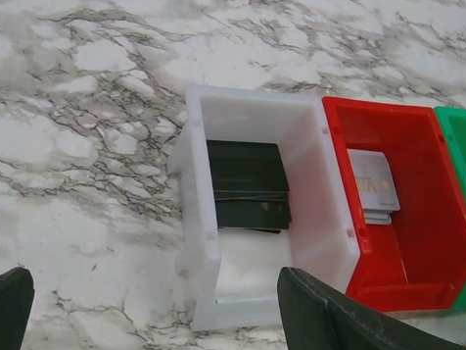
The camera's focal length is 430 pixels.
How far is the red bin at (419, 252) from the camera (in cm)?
38.0
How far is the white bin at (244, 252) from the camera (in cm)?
35.1
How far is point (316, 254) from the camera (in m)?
0.356
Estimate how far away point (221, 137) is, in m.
0.384
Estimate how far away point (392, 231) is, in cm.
42.6
